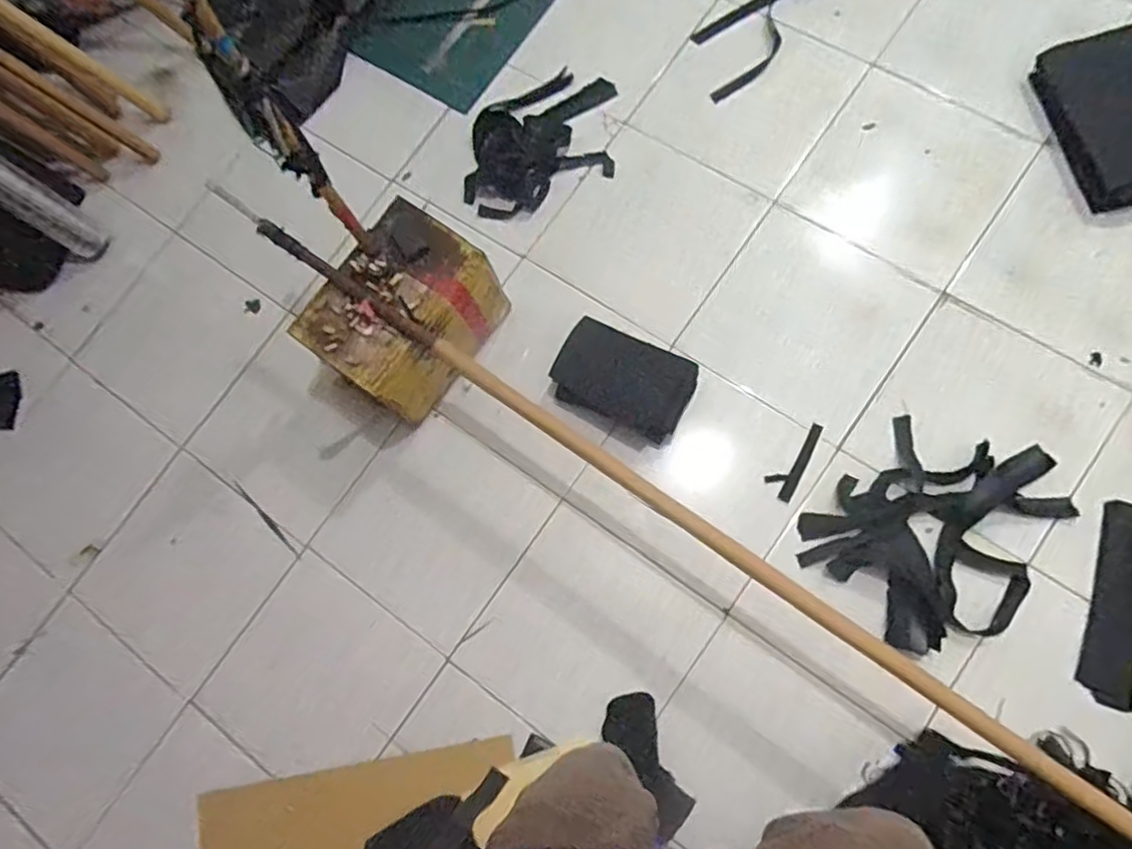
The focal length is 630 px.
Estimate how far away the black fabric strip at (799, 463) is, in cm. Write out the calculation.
Edge pixels: (821, 425), (767, 484)
Real size ≈ 16.2 cm
Size in the image = √((821 - 767)² + (484 - 425)²) = 80 px
Distance from the camera = focal length · real size / size in the image = 630 · 16.2 / 80 = 127.6 cm
